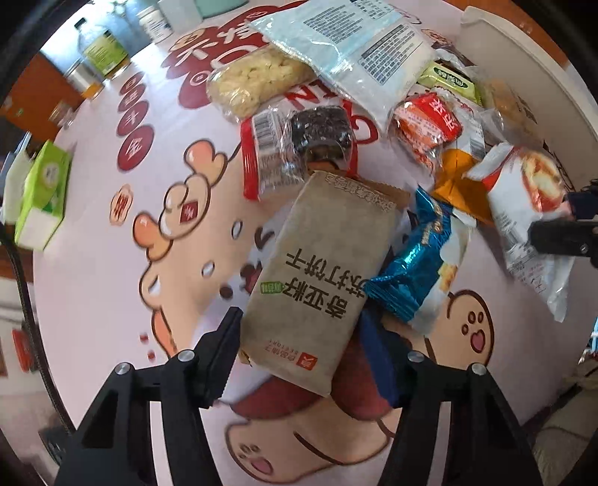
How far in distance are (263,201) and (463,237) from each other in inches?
4.85

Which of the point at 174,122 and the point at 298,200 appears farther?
the point at 174,122

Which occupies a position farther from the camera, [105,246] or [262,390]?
[105,246]

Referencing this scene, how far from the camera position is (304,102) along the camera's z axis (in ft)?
0.516

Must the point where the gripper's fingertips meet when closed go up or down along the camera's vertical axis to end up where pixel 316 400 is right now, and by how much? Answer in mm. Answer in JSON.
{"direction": "down", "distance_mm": 53}

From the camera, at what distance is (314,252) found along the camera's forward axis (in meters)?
0.115

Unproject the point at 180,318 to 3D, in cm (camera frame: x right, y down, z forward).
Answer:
(-7.8, 4.3, 13.6)

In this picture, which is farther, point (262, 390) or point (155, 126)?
point (155, 126)

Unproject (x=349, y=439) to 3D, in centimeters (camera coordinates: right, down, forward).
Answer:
(3.3, 11.8, 10.8)

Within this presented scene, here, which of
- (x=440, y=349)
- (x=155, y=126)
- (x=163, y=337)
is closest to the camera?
(x=440, y=349)

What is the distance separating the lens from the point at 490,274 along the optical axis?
0.117 meters

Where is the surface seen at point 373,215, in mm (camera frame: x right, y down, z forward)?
(41, -20, 117)

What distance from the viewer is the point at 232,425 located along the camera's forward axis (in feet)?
0.387

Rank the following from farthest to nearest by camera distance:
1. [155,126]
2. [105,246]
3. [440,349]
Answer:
[155,126], [105,246], [440,349]

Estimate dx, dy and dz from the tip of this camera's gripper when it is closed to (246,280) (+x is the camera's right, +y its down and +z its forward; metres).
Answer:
(-0.030, -0.018, 0.005)

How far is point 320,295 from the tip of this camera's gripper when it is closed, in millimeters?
27

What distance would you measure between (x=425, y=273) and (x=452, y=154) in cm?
8.7

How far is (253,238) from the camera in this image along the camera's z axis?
0.140 metres

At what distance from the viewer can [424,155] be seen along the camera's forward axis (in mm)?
121

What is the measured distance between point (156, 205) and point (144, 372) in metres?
0.134

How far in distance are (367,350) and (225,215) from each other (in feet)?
0.383

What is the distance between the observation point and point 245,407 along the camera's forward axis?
0.120 meters

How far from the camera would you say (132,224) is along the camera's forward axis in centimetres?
15.6

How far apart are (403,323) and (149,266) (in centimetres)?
17.7

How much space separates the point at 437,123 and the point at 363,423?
193 mm

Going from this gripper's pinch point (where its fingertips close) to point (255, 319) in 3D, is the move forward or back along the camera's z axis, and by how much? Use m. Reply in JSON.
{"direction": "back", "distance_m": 0.020}

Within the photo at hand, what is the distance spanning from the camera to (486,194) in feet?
0.355
